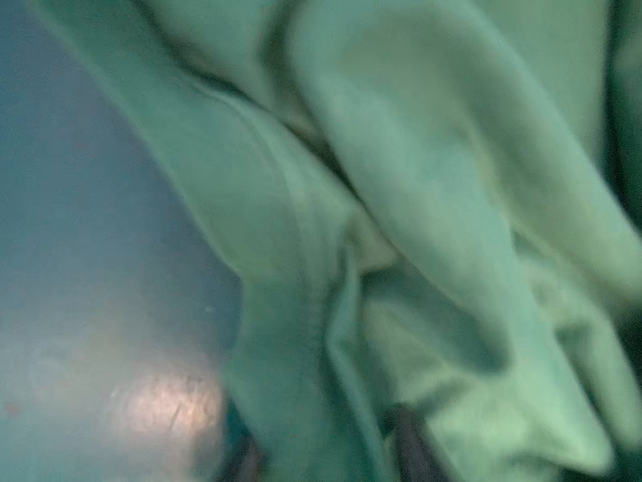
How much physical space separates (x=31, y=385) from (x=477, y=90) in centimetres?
15.6

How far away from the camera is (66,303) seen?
0.085 m

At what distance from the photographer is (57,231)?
0.084m

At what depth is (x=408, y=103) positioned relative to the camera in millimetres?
77

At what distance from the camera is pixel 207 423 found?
0.091 metres

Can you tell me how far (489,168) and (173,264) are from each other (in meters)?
0.102

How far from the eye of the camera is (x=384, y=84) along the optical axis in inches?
2.97

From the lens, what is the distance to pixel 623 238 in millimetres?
79

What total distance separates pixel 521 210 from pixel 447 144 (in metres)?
0.032

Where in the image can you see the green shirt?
[408,209]

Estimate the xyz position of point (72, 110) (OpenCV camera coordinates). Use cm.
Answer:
(-7.3, -3.6, 8.4)

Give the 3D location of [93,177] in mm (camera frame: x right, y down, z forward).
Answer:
(-68, -18, 85)

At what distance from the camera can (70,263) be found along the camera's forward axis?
0.085 m

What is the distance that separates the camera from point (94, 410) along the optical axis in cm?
8.6
